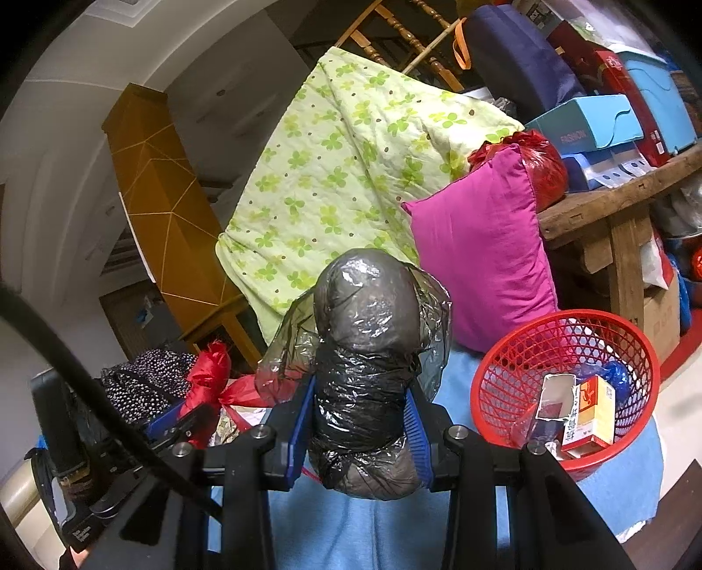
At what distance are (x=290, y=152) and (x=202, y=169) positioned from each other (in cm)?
275.1

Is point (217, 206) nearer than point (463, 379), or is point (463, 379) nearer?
point (463, 379)

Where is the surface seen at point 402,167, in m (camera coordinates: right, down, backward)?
(0.149, -0.449, -0.765)

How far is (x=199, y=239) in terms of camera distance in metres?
1.256

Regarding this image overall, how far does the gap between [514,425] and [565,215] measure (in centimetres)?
34.8

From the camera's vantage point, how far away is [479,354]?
1.814 feet

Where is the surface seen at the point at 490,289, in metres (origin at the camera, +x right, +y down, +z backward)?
(0.218, -0.031, -0.398)

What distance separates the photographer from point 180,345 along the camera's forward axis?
125.0 cm

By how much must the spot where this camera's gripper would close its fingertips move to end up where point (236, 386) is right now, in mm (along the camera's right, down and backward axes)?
(-111, 35, -94)

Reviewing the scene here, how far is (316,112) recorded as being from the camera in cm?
106.5

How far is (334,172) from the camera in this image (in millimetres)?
1126

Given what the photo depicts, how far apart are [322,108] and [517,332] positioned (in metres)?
1.317

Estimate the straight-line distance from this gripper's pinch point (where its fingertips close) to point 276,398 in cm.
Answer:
5.8

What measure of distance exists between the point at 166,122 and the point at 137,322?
3660mm

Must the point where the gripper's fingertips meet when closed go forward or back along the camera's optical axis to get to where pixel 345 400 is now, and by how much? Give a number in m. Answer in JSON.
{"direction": "back", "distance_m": 0.022}

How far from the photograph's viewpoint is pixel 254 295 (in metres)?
1.338

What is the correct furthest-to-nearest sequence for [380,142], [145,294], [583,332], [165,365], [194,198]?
[145,294]
[194,198]
[165,365]
[380,142]
[583,332]

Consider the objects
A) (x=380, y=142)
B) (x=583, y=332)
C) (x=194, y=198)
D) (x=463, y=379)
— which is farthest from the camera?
(x=194, y=198)

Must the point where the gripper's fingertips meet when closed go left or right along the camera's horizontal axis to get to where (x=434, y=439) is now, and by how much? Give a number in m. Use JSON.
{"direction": "right", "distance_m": 0.024}

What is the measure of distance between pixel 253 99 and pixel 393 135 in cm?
278.9

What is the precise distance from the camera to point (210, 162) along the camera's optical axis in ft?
9.525

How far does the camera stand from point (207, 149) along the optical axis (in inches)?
102.99

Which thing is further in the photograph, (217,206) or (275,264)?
(217,206)

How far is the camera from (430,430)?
3.16 inches

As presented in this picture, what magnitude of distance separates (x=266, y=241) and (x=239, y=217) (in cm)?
23.9

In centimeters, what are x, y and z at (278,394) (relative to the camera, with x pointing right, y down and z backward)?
(-4.6, 5.1, -15.1)

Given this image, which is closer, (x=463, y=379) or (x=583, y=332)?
(x=583, y=332)
